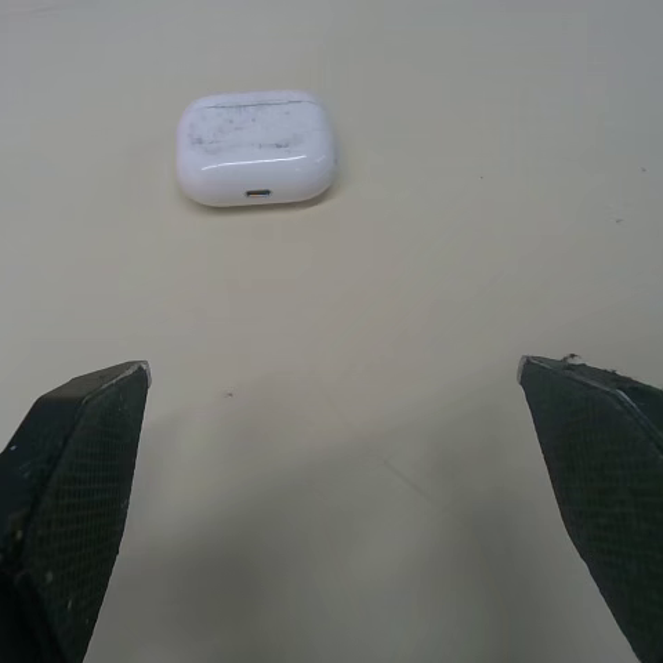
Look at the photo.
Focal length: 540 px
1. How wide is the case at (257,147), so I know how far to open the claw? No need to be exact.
5 centimeters.
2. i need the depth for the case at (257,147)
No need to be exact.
16 centimeters.
